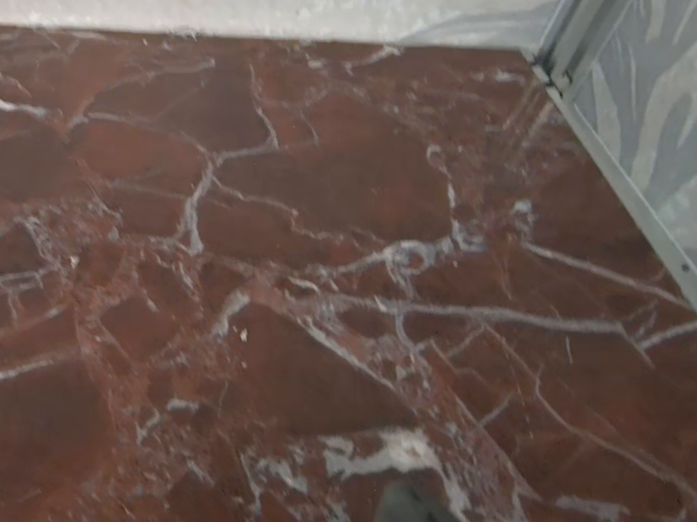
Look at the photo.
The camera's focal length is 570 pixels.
**Question:** Distance from camera to point (x=678, y=24): does it exceed 30 centimetres? Write 1 for yes and 0 for no.
**Answer:** 1

**Question:** Distance from camera to point (x=308, y=104): does it exceed 100 centimetres? Write 1 for yes and 0 for no.
**Answer:** 0

**Question:** Distance from camera to point (x=71, y=92): does it exceed 20 centimetres? Write 1 for yes and 0 for no.
**Answer:** 1

**Question:** Distance from camera to point (x=123, y=211): does it exceed 60 centimetres? Write 1 for yes and 0 for no.
**Answer:** 0

**Question:** Distance from camera to point (x=15, y=322): does it exceed 40 centimetres? Write 1 for yes and 0 for no.
**Answer:** 0

**Question:** Distance from camera to point (x=629, y=274): does it exceed 20 centimetres? Write 1 for yes and 0 for no.
**Answer:** 1

**Question:** What's the z-distance of point (x=250, y=490) from the camera? No need to be exact. Say it as you would aloud.
**Answer:** twenty-six centimetres

